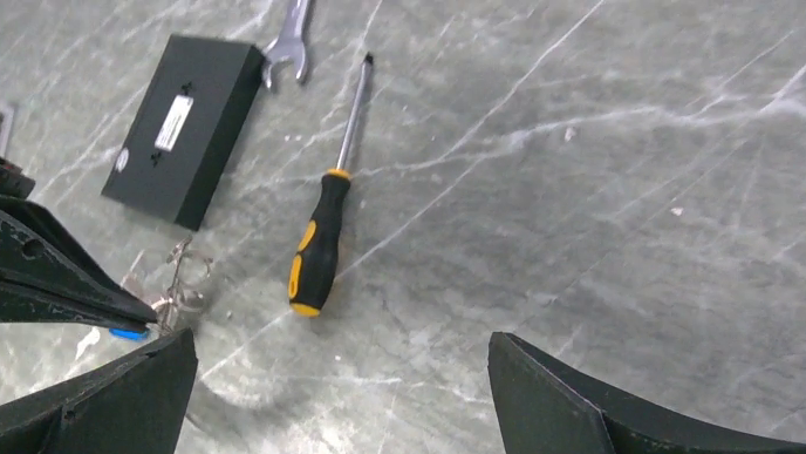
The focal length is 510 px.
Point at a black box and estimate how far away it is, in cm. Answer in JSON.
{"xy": [202, 90], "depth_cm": 41.7}
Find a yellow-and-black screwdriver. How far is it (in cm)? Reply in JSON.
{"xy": [316, 261], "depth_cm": 33.0}
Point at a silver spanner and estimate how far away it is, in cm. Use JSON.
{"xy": [285, 49], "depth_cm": 41.3}
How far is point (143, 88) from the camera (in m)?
0.490
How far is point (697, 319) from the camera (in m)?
0.262
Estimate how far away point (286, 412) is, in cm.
34.7
